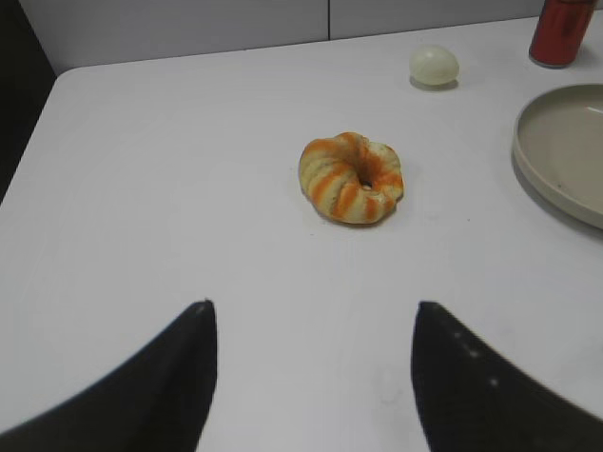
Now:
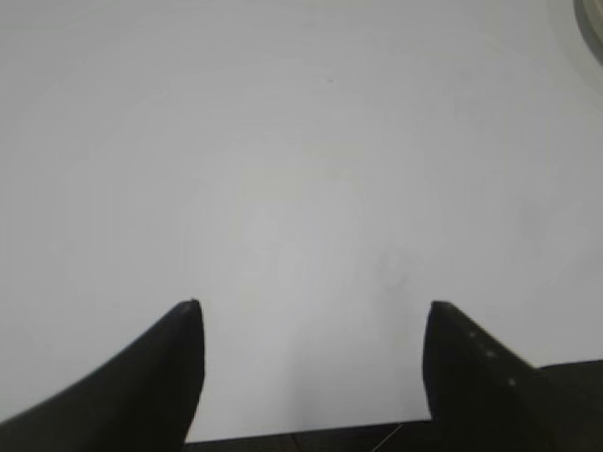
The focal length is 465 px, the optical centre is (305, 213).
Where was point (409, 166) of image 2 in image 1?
[389, 287]
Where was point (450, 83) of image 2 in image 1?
[416, 224]
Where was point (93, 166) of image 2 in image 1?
[117, 296]
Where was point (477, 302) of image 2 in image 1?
hidden
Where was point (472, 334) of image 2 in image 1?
on the gripper
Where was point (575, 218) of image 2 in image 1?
[537, 325]
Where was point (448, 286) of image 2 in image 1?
hidden
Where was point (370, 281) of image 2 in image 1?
[363, 386]
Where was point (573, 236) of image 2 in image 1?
[538, 340]
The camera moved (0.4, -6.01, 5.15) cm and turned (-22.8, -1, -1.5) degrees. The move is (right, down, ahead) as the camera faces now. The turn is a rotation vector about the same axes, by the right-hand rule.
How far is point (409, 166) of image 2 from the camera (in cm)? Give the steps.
Match in image 1: (389, 287)
Lens distortion: small
Corrected for the turn = (389, 287) rotated by (22.8, 1, 1.5) degrees = (399, 101)
Parallax in y = 101 - 166 = -65 px
Pixels from centre = 101 - 213 = -112 px
Depth = (focal length · move down - pixels from centre · move ahead) / parallax = (465 · (-6.01) - (-112) · 5.15) / (-65) = (-2794.65 - (-576.8)) / (-65) = -2217.85 / (-65) = 34.1 cm
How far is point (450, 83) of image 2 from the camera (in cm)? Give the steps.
Match in image 1: (416, 224)
Lens distortion: small
Corrected for the turn = (416, 224) rotated by (22.8, 1, 1.5) degrees = (435, 33)
Parallax in y = 33 - 83 = -50 px
Pixels from centre = 33 - 213 = -180 px
Depth = (focal length · move down - pixels from centre · move ahead) / parallax = (465 · (-6.01) - (-180) · 5.15) / (-50) = (-2794.65 - (-927)) / (-50) = -1867.65 / (-50) = 37.4 cm
